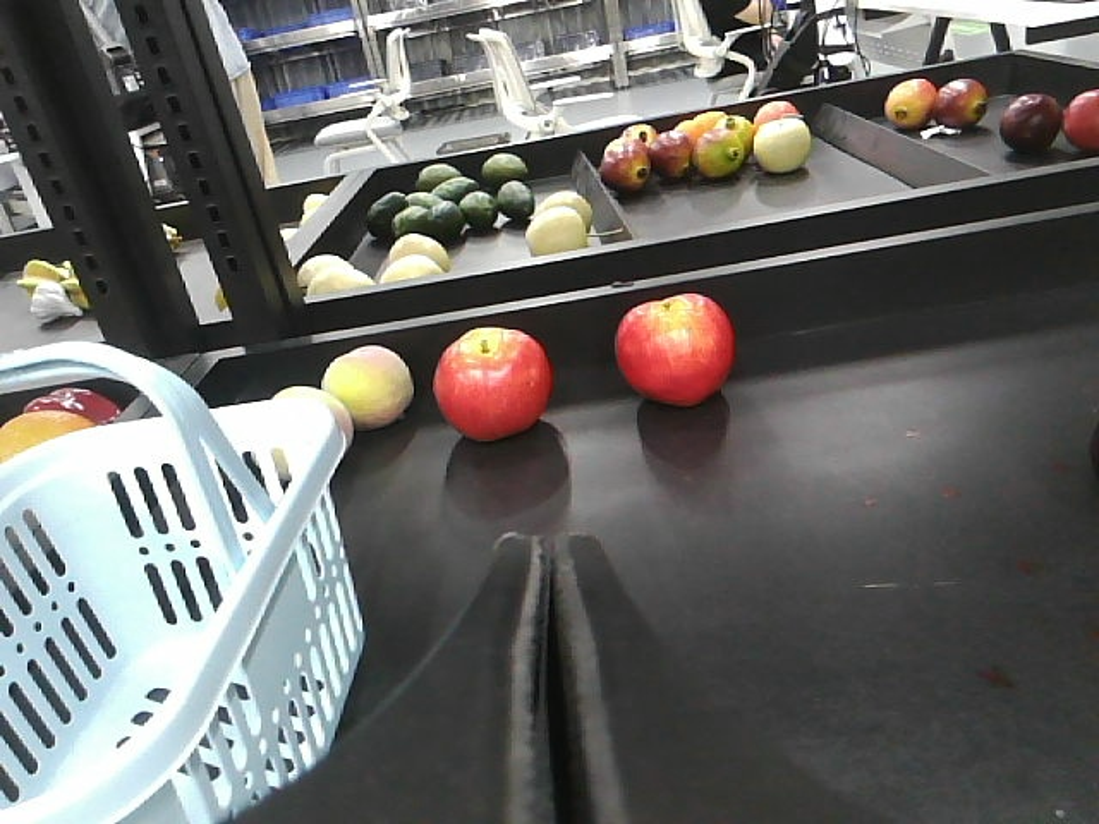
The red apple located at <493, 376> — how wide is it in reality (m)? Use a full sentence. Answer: The red apple located at <493, 376> is roughly 0.098 m across.
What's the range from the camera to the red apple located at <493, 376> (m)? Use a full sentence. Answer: From the lens, the red apple located at <493, 376> is about 0.673 m away.
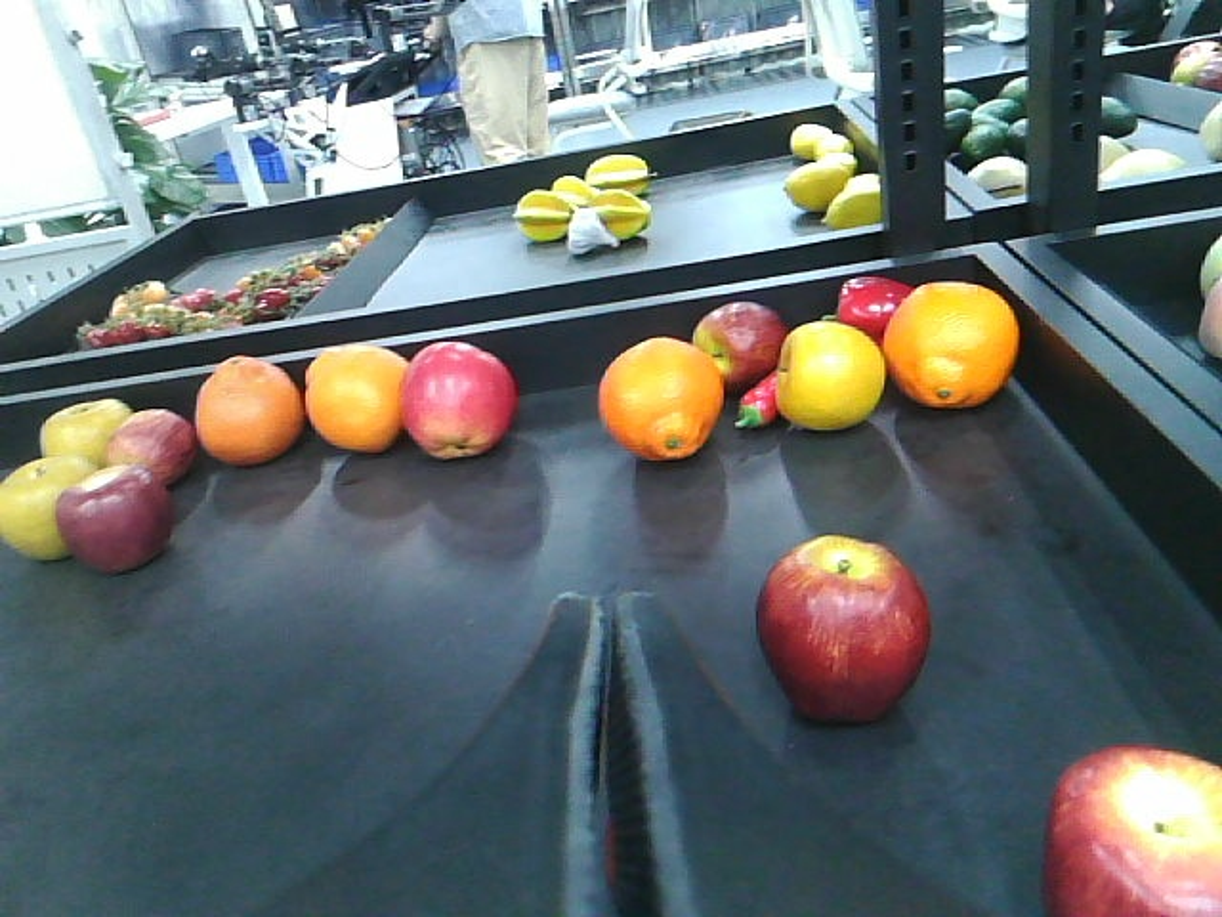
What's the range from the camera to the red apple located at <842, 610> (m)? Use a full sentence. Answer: From the lens, the red apple located at <842, 610> is about 0.420 m away.
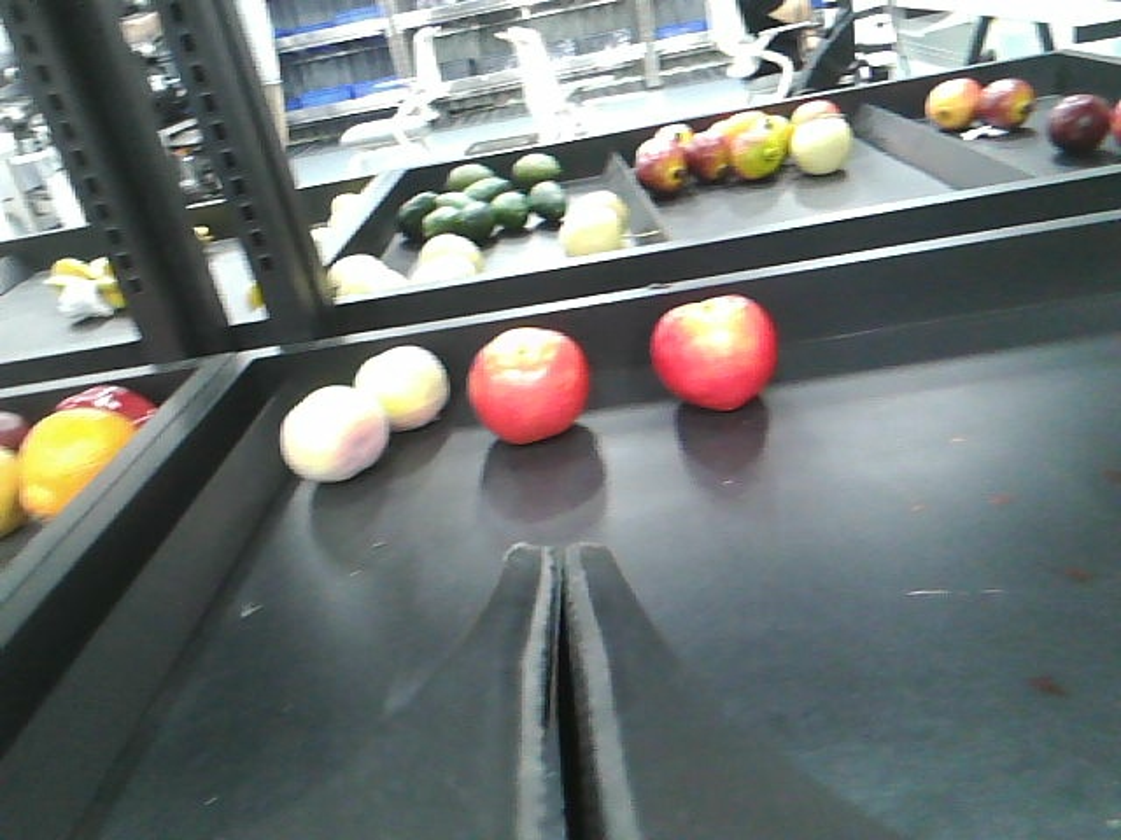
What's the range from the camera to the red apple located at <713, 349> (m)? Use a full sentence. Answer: From the lens, the red apple located at <713, 349> is about 0.674 m away.
